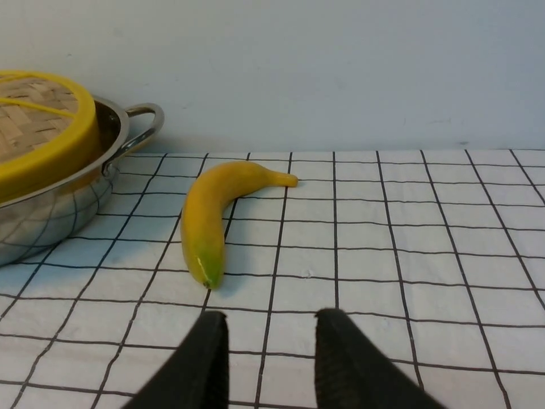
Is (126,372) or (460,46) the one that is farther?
(460,46)

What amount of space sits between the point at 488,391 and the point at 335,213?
215 millimetres

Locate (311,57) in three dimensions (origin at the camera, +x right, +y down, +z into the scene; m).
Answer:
(0.041, -0.155, 0.550)

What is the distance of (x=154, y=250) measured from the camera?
439 millimetres

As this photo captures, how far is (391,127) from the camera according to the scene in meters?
0.590

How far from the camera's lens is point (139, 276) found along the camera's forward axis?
40.8 cm

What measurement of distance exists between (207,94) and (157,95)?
57 mm

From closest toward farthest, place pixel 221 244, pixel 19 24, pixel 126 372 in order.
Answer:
pixel 126 372 < pixel 221 244 < pixel 19 24

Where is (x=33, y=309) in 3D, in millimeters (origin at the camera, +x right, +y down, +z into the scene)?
(-177, 78, 375)

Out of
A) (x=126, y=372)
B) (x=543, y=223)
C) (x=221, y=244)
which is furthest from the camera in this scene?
(x=543, y=223)

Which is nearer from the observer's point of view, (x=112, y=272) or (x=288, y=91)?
(x=112, y=272)

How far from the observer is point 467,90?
565mm

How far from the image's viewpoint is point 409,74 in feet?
1.828

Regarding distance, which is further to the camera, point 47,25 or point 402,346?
point 47,25

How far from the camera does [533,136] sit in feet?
1.938

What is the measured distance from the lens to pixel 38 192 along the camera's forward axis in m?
0.383

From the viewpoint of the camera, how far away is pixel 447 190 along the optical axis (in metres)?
0.521

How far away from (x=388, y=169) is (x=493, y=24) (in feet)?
0.572

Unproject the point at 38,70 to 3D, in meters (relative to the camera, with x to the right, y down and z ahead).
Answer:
(-0.260, -0.148, 0.567)

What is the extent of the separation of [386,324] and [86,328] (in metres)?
0.210

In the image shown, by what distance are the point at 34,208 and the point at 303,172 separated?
0.276m

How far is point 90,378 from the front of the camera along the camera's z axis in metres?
0.319

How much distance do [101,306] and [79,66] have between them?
0.305 metres
